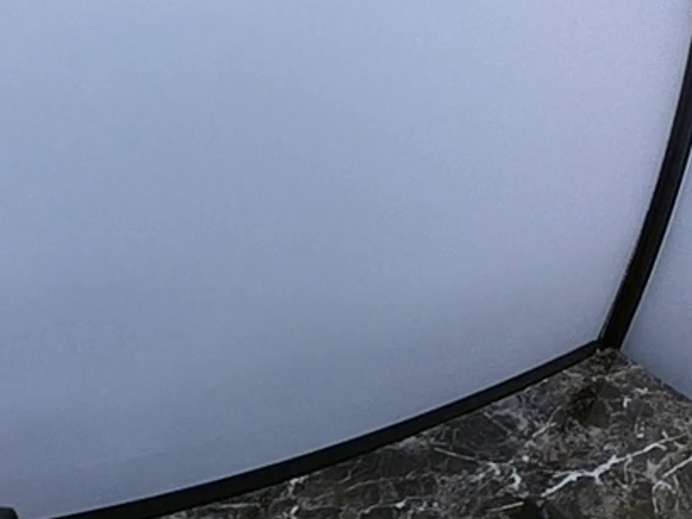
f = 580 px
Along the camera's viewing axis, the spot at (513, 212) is 23 inches out.
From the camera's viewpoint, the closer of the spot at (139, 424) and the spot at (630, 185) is the spot at (139, 424).
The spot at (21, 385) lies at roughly 13 inches from the camera.
